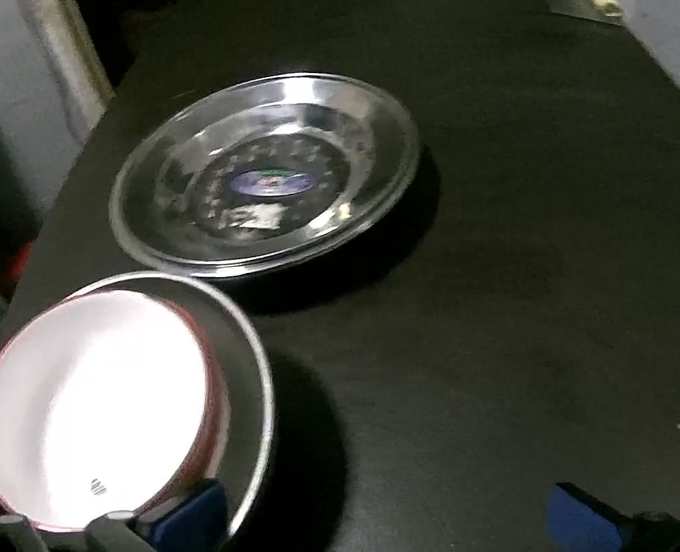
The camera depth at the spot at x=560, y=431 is 18.2cm.
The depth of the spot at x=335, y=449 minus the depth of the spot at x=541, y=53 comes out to -17.9cm.
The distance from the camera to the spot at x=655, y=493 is 15.9cm.
